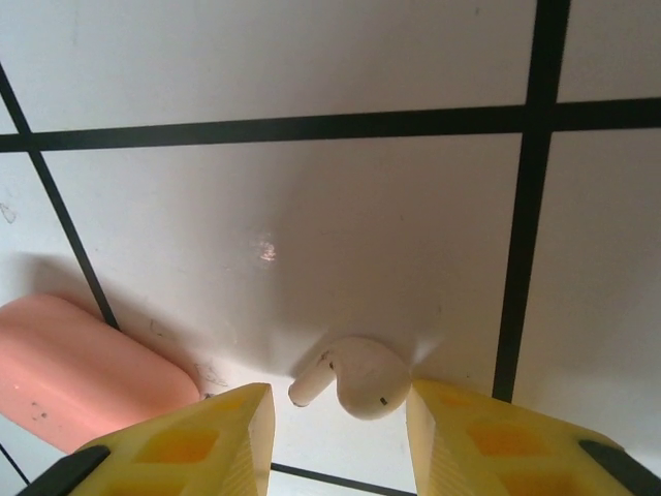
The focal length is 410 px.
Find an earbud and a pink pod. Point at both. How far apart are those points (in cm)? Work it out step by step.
Earbud: at (373, 376), depth ~ 8.4 cm
Pink pod: at (79, 381), depth ~ 9.7 cm
Gap in the image plane ~ 7.0 cm
Depth gap = 9.7 - 8.4 = 1.3 cm
Distance = sqrt(gap in the image plane**2 + depth gap**2) = sqrt(7.0**2 + 1.3**2) = 7.1 cm
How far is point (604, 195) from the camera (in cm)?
6.1
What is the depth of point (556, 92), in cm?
5.6
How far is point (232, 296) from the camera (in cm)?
9.3
